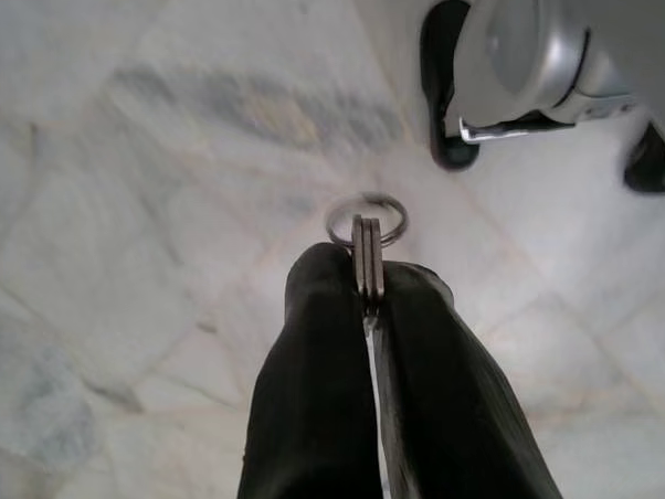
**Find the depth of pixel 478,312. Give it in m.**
around 0.664 m

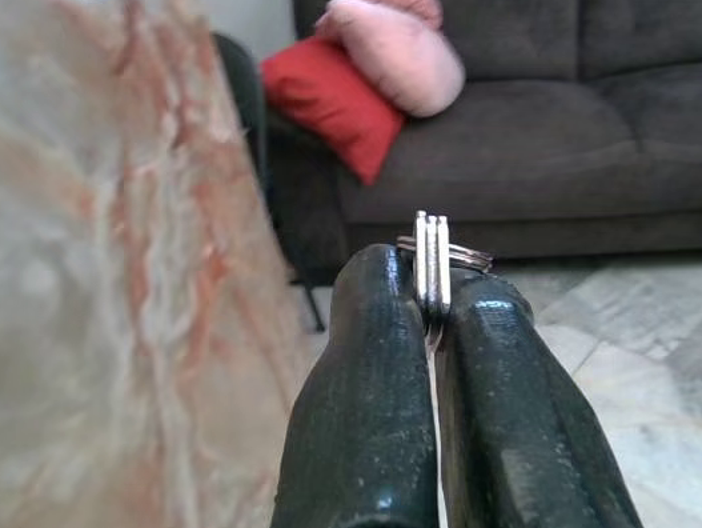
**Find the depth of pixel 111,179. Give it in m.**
around 0.357 m

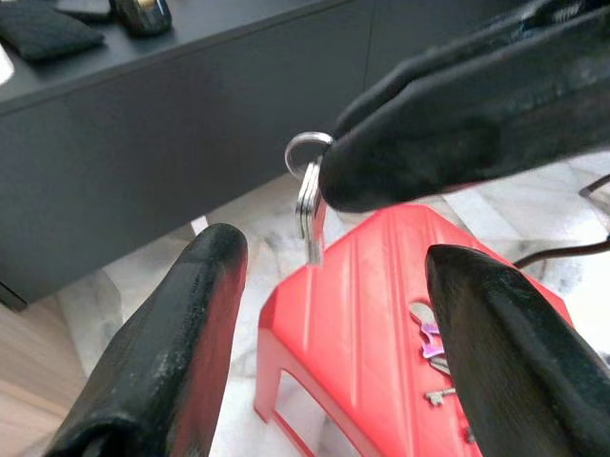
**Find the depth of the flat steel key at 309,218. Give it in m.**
around 0.105 m

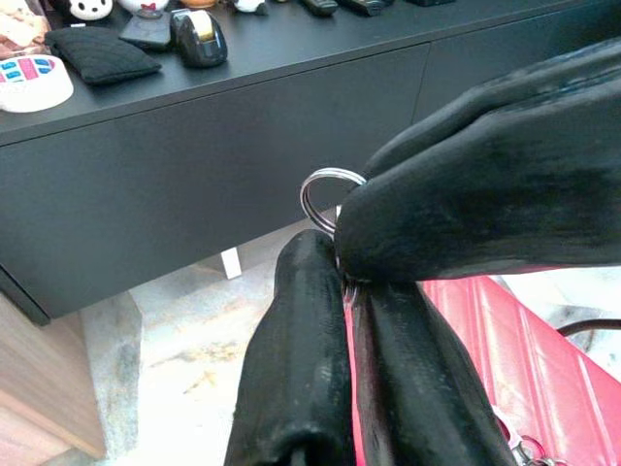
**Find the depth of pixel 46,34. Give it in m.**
around 0.546 m

